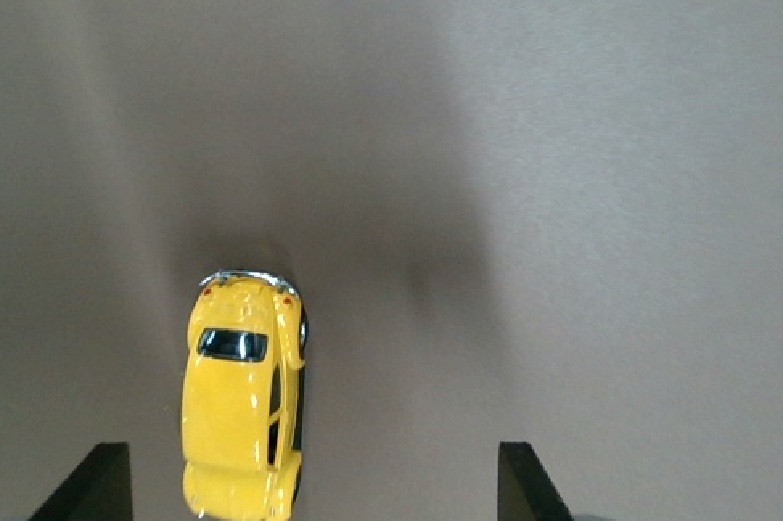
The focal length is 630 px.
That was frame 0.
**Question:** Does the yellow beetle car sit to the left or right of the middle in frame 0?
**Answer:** Left

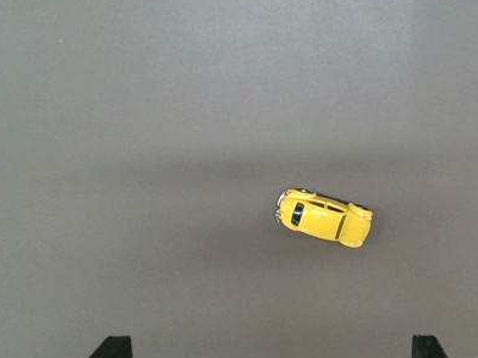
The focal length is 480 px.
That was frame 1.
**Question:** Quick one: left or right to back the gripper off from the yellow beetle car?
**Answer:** Left

